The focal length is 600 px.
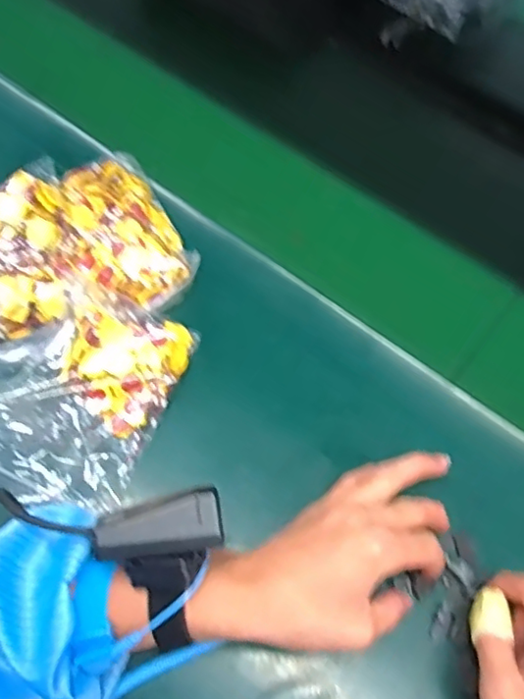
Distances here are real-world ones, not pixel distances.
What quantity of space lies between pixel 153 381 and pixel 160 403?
1.7 centimetres

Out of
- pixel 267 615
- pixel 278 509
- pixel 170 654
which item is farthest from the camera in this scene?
pixel 278 509

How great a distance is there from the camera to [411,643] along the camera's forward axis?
0.374 metres

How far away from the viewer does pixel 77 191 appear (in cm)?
50.1

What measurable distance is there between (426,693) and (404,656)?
0.024m

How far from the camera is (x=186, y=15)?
2.423 ft

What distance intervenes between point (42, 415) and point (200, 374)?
119mm

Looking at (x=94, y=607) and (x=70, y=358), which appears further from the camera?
(x=70, y=358)

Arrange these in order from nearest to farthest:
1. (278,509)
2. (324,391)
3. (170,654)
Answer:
(170,654) → (278,509) → (324,391)

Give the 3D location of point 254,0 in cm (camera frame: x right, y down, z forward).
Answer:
(-0.9, -38.5, 69.3)

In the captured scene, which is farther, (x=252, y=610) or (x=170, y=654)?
(x=170, y=654)

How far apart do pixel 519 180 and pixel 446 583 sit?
1.702ft

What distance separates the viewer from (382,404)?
453 mm

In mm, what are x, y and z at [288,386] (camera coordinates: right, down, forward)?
(21, 29, 461)

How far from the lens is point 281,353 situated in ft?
1.544

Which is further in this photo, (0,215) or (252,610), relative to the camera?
(0,215)

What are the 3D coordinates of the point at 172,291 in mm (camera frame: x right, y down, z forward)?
(-72, -46, 482)

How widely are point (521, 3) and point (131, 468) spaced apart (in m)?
0.681

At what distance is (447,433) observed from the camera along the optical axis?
445mm

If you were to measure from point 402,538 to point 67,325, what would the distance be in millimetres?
266

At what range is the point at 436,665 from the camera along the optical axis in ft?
1.206

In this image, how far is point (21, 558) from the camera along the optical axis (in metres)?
0.329

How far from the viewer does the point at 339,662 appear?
1.212 feet
